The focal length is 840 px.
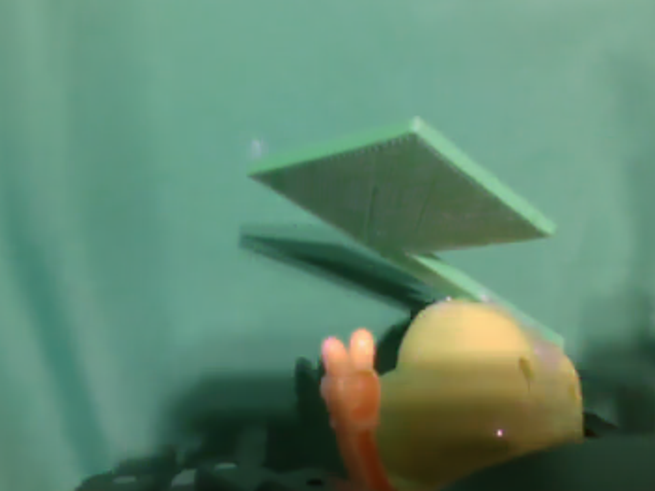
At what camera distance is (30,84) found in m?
0.21

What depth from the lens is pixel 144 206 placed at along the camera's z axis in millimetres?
215

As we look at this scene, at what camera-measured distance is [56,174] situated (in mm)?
211

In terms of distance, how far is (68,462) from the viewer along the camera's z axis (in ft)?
0.70

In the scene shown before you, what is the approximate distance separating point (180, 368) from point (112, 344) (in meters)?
0.02

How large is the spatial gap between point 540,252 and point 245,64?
9.2 cm

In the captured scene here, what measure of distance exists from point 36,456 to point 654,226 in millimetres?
173

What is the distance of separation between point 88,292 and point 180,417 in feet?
0.13

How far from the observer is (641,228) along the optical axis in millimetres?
231

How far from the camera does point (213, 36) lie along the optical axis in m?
0.22

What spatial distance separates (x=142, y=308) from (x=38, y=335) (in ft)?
0.09

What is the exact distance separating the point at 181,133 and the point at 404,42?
6.3 centimetres

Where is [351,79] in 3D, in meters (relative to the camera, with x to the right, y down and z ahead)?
(0.006, -0.043, 0.221)

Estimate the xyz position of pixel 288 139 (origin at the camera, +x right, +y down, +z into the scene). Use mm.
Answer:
(-10, -28, 219)

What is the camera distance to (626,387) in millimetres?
231

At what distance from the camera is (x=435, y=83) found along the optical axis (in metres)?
0.22

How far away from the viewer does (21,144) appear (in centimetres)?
21.0

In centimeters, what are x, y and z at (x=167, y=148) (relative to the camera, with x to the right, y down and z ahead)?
(-4.1, -2.5, 21.5)
